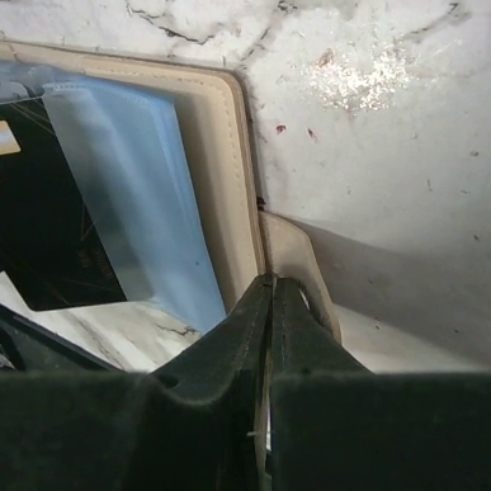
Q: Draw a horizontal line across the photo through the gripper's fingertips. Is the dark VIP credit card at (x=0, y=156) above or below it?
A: above
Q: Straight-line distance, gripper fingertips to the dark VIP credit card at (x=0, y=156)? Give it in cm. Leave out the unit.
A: 9.9
